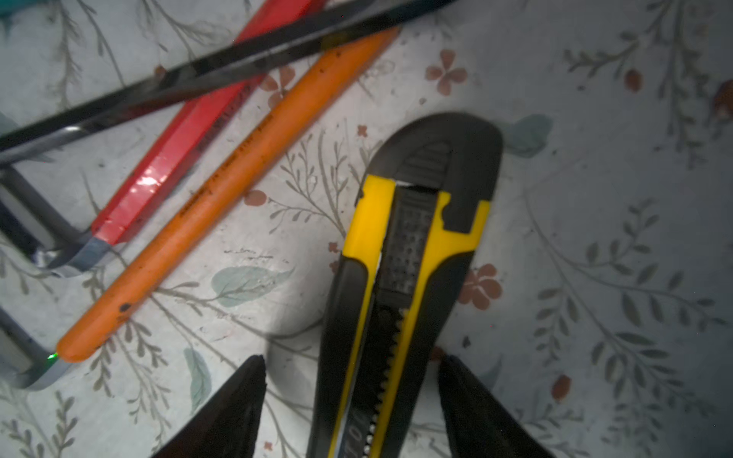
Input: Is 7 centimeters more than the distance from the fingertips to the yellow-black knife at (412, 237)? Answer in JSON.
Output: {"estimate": true}
